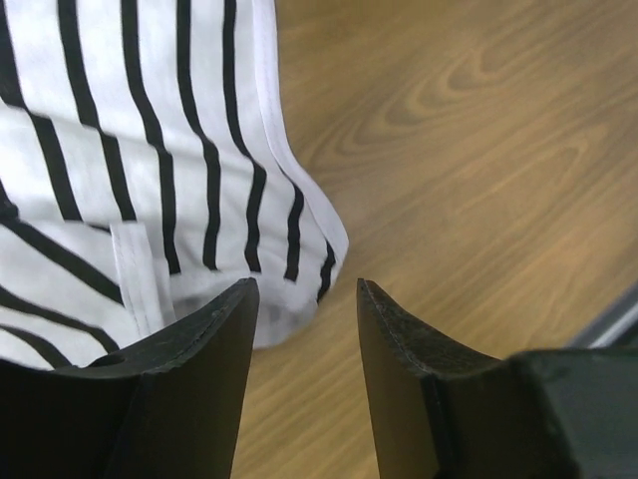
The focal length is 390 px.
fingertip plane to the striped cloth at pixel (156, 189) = 36 millimeters
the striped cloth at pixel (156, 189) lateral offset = left by 61 millimeters
